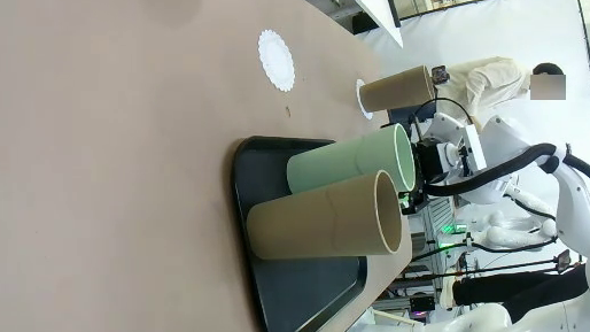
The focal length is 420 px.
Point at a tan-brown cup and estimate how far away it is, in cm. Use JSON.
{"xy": [346, 218], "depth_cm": 39.5}
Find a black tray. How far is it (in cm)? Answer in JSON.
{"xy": [297, 293], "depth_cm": 54.3}
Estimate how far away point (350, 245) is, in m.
0.407
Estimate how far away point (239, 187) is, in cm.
44.8
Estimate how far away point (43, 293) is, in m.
0.235
